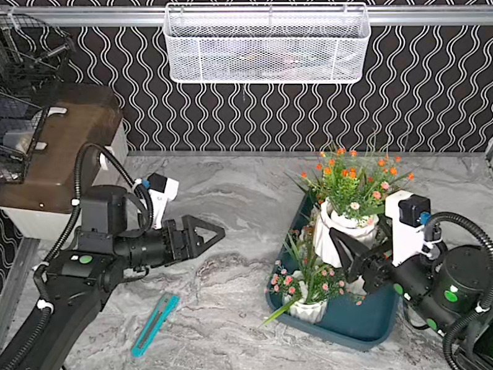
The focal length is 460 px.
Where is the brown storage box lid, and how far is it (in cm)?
(59, 173), 92.6 cm
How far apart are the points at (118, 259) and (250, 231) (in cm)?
47.9
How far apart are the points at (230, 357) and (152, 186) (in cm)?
37.8
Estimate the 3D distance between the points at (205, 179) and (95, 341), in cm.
46.8
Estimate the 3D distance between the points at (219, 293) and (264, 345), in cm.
14.5
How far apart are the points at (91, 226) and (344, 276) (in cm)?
35.4
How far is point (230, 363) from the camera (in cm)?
88.2
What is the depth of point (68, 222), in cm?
63.3
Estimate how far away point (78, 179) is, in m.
0.625
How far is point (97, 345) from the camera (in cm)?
90.2
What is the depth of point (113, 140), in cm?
107.1
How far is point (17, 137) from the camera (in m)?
0.846
